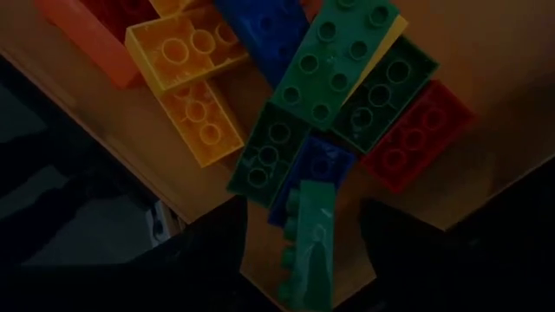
Q1. Toward which side of the frame must the green brick at pixel [403, 70] be moved to get to the blue brick at pixel [269, 22]? Say left or right. Return JSON.
A1. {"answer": "left"}

Q2. The green brick at pixel [403, 70] doesn't move. Which direction in the frame, up or down, does the blue brick at pixel [269, 22] have to travel to reach it? Return JSON.
A2. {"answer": "down"}

